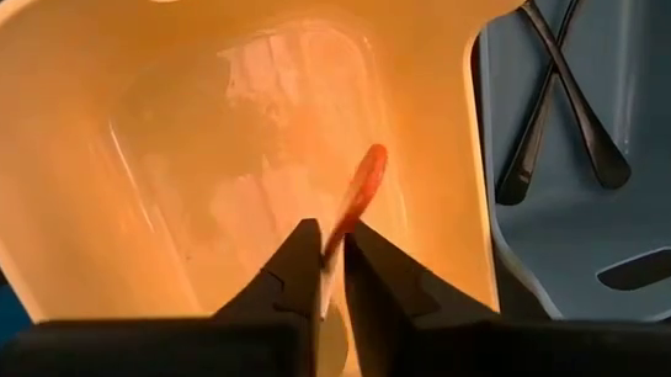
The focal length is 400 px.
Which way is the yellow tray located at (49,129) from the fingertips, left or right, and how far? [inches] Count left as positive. +3.1
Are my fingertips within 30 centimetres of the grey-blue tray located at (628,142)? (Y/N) Y
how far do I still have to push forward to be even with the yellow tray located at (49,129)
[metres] 0.013
